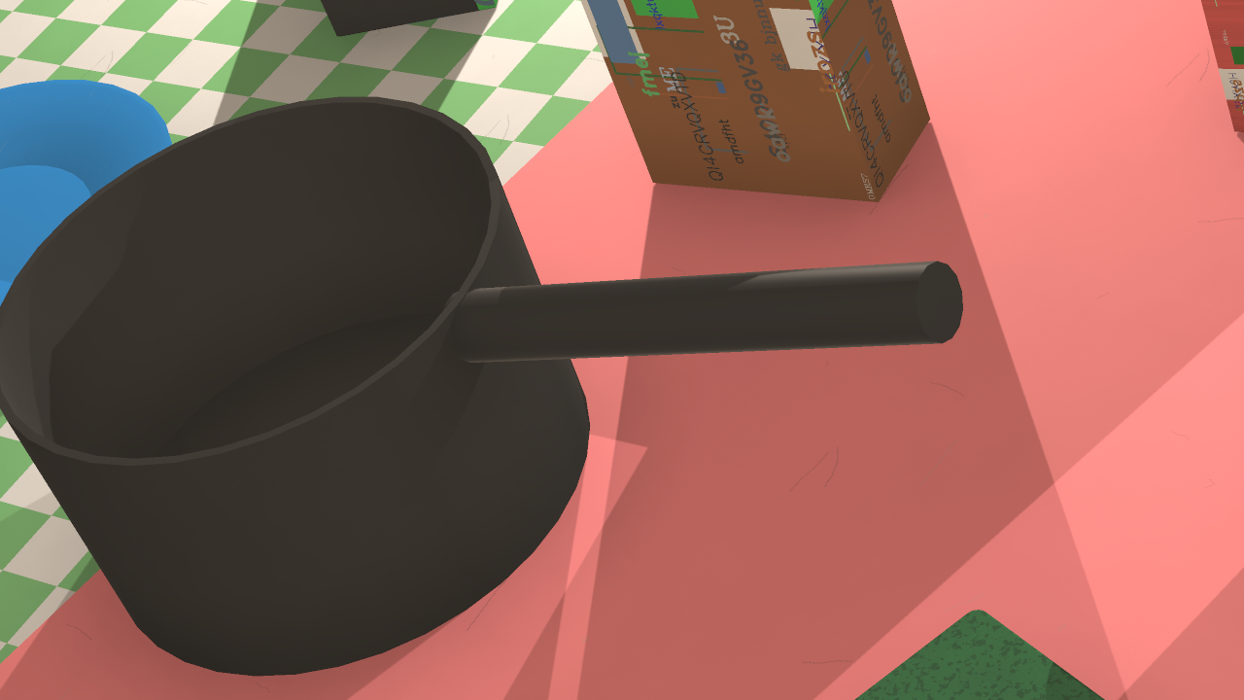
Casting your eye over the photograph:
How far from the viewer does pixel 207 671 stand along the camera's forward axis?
1.059 metres

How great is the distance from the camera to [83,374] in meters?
1.108

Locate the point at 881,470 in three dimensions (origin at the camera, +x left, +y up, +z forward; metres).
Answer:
(-0.079, -0.037, 1.030)

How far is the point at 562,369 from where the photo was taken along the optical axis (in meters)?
1.067

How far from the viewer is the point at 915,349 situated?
106.7 cm

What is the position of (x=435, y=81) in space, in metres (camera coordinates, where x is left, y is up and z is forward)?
(0.070, 0.101, 1.269)

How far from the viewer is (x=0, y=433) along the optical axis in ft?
3.900

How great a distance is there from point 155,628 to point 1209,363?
0.337 m

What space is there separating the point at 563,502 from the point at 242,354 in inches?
6.08

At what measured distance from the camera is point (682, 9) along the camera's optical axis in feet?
3.627

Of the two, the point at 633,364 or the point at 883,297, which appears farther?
the point at 633,364

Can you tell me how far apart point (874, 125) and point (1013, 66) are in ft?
0.229

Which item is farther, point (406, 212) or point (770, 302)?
point (406, 212)

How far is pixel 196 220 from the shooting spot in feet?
3.694

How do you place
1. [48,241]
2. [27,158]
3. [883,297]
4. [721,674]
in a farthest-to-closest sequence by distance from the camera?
[27,158] → [48,241] → [721,674] → [883,297]

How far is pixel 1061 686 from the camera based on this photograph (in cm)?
89.3

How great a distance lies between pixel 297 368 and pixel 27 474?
102 mm
